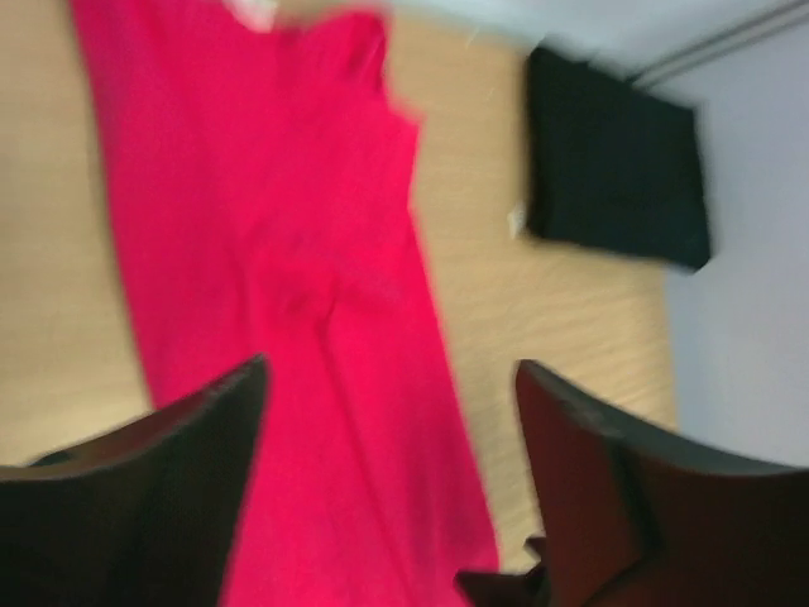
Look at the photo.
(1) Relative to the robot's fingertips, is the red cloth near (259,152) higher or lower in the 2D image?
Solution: higher
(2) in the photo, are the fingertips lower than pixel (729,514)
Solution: no
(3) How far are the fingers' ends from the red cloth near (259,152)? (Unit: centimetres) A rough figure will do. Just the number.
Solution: 26
